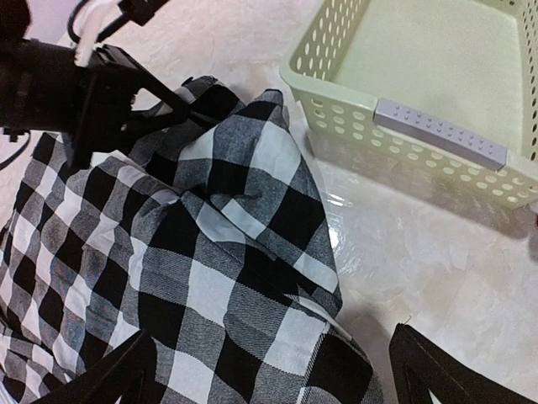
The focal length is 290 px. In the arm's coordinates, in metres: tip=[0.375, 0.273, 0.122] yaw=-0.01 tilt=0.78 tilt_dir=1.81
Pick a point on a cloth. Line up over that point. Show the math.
Cloth: at (191, 240)
Going straight down, the gripper lands at: (302, 324)
Gap right in the image ≈ -0.079 m
Gap up in the image ≈ 0.058 m
Image right, in the arm's axes = (cos(yaw), sin(yaw)) = (cos(-0.01), sin(-0.01)) = (1.000, -0.010)
Image up, in the arm's axes = (-sin(yaw), cos(yaw)) = (0.010, 1.000)
Move = gap right * image right + gap up * image up = -0.079 * (1.000, -0.010) + 0.058 * (0.010, 1.000) = (-0.078, 0.059) m
Target = tip + move = (0.375, 0.273) + (-0.078, 0.059) = (0.297, 0.332) m
Length of the move = sqrt((-0.078)^2 + 0.059^2) = 0.098 m
Lined up already (within 0.02 m)? 0.098 >= 0.02, so no
